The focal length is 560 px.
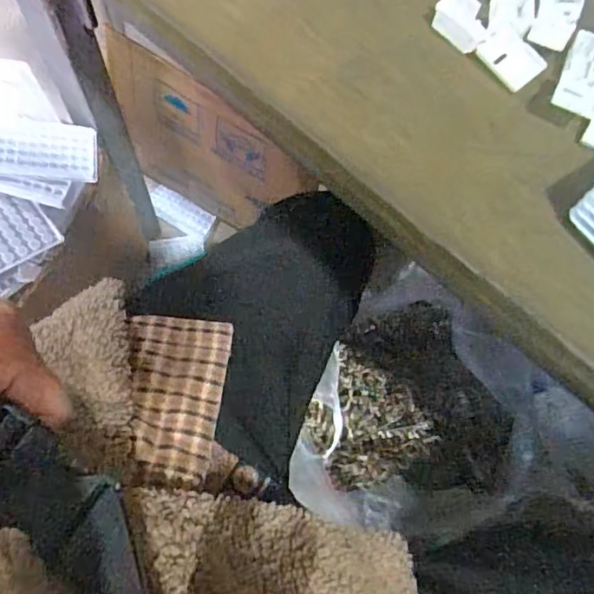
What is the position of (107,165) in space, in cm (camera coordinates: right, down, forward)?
(-28.0, -19.6, 82.9)

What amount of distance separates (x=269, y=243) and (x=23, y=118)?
1.493ft

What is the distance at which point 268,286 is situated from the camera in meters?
0.43

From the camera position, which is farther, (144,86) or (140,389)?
(144,86)

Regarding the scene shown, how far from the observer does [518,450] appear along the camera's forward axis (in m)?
0.72

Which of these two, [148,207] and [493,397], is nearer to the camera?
[493,397]

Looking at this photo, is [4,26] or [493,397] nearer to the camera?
[493,397]

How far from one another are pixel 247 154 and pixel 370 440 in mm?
442

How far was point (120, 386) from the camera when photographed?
30.8 cm

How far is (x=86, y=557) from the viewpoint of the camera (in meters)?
0.21

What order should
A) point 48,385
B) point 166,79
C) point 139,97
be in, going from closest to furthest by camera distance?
point 48,385
point 166,79
point 139,97

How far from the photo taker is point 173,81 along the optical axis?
78.5cm

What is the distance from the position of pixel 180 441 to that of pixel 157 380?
1.70 inches

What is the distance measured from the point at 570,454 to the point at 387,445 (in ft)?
0.74

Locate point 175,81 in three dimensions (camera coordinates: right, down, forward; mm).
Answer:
(-170, -302, 779)

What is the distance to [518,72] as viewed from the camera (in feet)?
0.84

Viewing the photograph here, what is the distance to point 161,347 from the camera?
353 millimetres

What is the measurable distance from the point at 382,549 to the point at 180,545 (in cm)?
14.1

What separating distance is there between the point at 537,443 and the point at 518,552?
133 mm

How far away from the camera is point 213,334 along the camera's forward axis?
36.5 cm

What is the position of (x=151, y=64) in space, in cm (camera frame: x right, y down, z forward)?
(-20.8, -33.2, 79.6)

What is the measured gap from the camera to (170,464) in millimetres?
300

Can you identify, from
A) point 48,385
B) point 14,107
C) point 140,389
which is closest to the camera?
point 48,385
